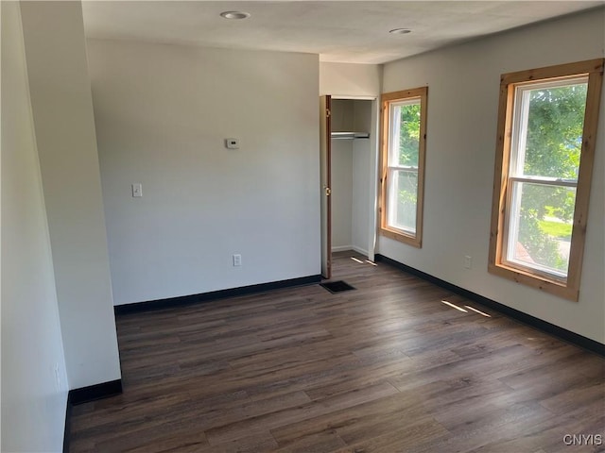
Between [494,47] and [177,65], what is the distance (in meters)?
2.78

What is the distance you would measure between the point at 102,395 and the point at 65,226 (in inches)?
43.6

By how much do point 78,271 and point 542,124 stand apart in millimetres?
3530

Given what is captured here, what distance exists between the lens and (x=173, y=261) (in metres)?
4.21

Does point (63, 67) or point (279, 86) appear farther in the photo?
point (279, 86)

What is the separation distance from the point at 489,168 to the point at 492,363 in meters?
1.73

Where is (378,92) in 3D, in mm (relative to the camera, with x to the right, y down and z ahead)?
(904, -1589, 5215)

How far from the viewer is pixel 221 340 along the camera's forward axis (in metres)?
3.56

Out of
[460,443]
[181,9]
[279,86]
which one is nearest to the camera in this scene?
[460,443]

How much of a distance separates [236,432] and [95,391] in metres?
0.99

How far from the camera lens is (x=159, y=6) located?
2.74 m

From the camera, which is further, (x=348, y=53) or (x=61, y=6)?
(x=348, y=53)

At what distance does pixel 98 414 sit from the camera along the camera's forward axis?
2.60 metres

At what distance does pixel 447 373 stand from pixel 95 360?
2309 mm

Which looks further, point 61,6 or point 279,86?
point 279,86

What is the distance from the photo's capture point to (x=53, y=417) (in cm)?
207

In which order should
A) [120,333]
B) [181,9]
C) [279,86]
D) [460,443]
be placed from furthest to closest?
[279,86], [120,333], [181,9], [460,443]

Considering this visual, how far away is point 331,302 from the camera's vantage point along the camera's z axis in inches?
171

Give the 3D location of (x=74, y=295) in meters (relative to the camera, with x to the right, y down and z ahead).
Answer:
(-1.36, 0.41, 2.61)

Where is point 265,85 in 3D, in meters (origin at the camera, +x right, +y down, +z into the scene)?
(-0.37, -1.39, 4.30)

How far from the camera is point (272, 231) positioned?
4605mm

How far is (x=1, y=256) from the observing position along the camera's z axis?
4.74 feet

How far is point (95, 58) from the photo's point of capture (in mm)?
3660
